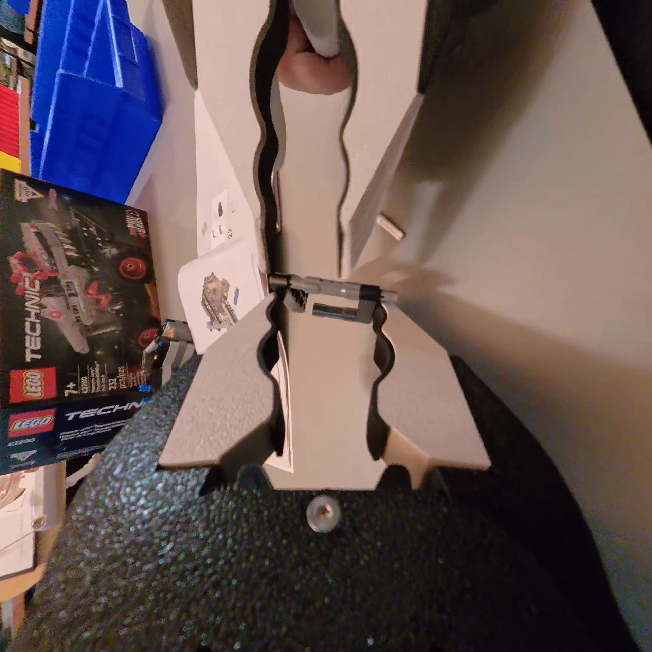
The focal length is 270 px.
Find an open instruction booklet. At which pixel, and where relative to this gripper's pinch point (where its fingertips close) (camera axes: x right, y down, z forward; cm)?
(218, 300), offset (-9.3, -0.8, 8.6)

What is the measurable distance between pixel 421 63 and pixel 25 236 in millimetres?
408

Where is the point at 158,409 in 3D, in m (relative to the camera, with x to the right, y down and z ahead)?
(-0.045, 0.023, 0.074)

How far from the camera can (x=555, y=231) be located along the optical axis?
4.47 inches

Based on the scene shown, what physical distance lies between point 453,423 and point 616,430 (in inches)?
3.22

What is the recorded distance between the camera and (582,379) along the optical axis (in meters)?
0.108

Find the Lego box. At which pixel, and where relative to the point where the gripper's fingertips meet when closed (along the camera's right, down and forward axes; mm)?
(70, 300), offset (-281, -14, 149)

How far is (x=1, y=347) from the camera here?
0.253 metres

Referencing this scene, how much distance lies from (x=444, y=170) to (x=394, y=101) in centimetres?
7.0

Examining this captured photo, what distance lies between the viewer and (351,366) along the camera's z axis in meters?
0.175

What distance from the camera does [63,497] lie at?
0.338m

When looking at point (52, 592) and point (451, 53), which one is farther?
point (451, 53)

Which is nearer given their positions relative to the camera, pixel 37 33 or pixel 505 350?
pixel 505 350

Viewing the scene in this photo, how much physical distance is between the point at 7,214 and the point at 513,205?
1.491ft

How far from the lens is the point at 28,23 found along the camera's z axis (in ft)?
6.512

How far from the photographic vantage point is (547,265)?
0.115 meters

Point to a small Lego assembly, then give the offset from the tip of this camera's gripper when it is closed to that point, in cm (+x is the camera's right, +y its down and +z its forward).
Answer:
[328,286], offset (0.1, -0.2, -3.5)

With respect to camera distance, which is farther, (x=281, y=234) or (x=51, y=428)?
(x=51, y=428)

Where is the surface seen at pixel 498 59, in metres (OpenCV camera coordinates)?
(0.080, -0.123, 0.127)

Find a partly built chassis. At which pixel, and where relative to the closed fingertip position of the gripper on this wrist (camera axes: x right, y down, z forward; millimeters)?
(165, 345), offset (-156, 34, 114)

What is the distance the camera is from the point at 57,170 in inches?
14.96
